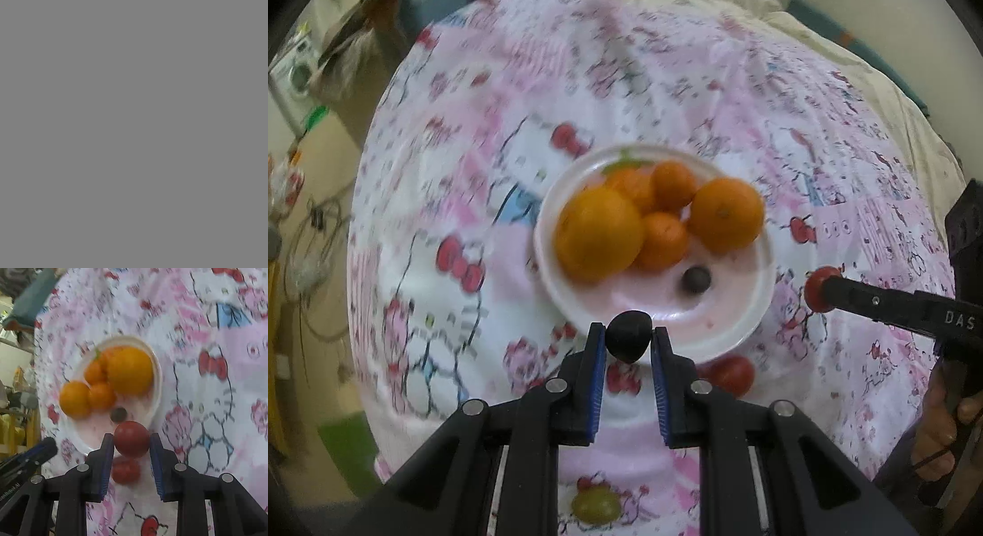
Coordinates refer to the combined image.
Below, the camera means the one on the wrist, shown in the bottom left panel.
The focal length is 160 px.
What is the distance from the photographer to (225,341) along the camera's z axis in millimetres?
140

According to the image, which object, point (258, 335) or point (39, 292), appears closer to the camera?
point (258, 335)

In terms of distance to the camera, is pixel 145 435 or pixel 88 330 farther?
pixel 88 330

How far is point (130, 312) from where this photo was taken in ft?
0.845

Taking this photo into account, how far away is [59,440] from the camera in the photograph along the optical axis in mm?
291

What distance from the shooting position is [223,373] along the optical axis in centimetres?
14.1

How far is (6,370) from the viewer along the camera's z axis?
1820mm

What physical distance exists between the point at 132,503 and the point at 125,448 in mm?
122

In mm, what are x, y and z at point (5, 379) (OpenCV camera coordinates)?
(-1966, -336, 1803)

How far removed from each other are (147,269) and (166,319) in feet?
0.544

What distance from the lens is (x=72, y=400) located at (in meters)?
0.231

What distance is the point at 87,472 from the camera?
7.6 cm

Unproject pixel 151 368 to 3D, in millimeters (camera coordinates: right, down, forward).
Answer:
(22, -41, 188)

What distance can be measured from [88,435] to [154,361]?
15.9cm

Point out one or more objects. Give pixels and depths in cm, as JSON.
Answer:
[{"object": "red cherry tomato", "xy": [131, 438], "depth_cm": 11.7}]

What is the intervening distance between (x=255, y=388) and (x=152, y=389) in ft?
0.409

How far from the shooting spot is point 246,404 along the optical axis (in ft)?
0.442

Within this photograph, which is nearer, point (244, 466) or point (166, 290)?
point (244, 466)
